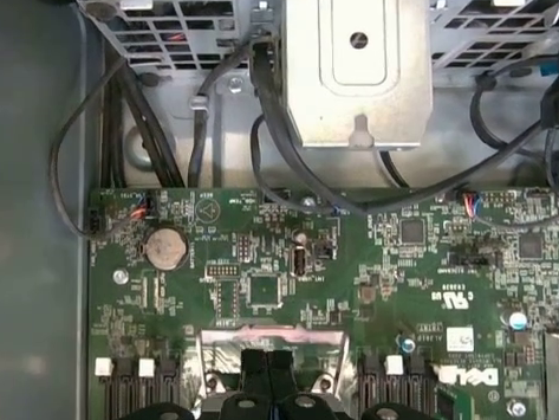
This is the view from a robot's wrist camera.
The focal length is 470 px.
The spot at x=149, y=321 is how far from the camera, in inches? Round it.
9 inches
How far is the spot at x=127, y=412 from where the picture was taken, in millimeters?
227 millimeters
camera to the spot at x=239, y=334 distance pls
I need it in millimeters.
235 millimeters
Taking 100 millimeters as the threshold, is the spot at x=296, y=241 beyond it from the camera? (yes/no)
Yes
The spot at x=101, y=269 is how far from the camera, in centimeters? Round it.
23 centimeters
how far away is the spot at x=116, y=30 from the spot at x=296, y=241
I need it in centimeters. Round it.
12 centimeters
